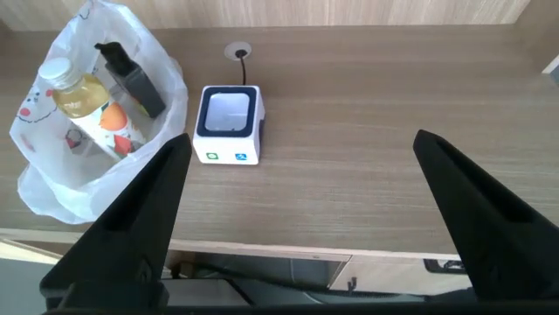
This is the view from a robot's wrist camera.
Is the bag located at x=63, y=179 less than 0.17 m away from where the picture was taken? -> no
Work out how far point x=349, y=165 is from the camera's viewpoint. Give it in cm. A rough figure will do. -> 44 cm
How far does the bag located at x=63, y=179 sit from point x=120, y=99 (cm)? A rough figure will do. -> 20 cm
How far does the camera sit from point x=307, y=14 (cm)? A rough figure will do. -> 60 cm
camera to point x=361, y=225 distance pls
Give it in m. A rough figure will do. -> 0.39 m
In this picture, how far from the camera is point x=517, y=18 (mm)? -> 573 mm
